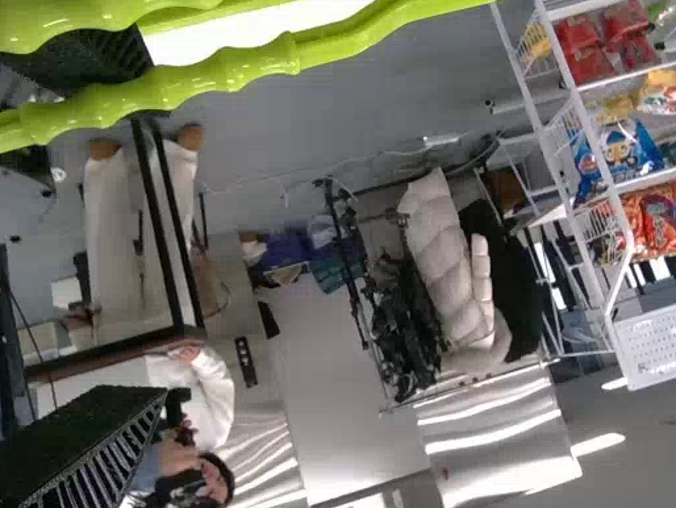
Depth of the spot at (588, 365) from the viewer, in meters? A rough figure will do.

8.30 m

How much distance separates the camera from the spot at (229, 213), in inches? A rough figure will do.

142 in

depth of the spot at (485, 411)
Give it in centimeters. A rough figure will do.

363 cm

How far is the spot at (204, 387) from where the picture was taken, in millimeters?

2108 mm

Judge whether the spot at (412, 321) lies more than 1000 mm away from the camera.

yes

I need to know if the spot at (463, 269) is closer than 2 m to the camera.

no

